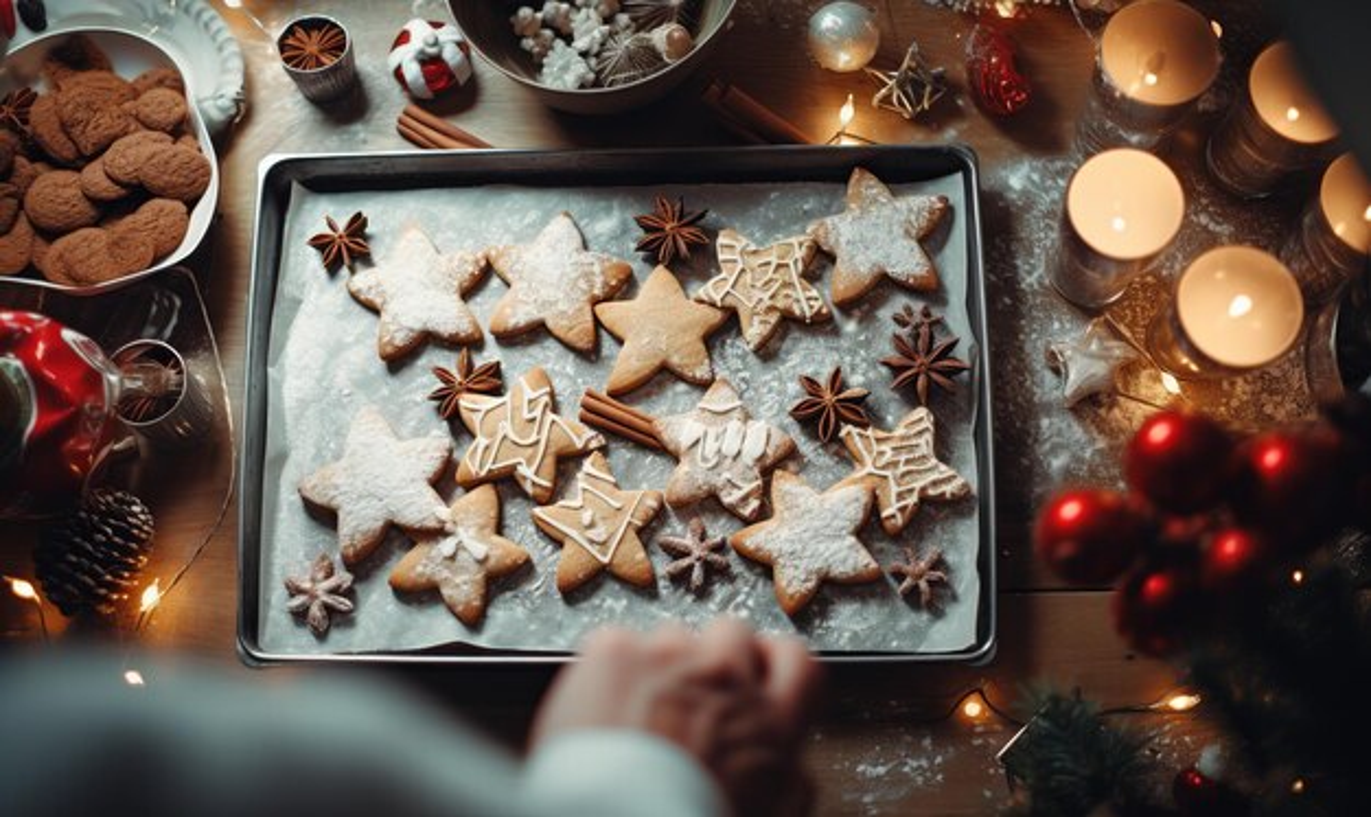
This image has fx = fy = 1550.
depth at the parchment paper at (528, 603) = 79.5 cm
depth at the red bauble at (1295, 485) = 51.8 cm
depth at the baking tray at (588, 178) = 86.7 cm
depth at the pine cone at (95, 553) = 78.5 cm
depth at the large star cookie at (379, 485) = 80.4 cm
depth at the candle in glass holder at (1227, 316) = 79.3 cm
